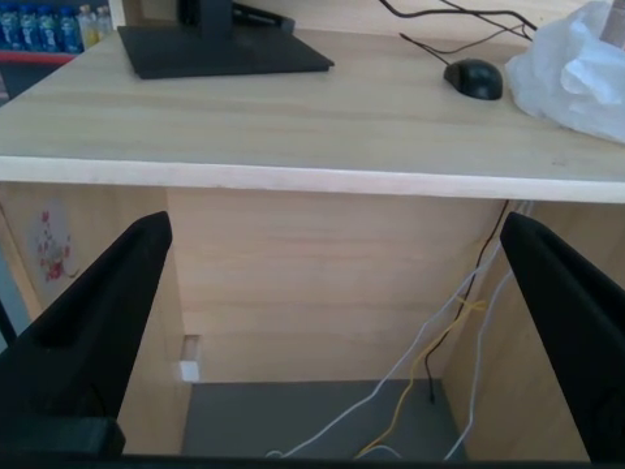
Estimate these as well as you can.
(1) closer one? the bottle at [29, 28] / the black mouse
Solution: black mouse
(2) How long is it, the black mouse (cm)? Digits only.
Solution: 7.0
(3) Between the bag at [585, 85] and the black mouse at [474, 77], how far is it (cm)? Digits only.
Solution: 14.3
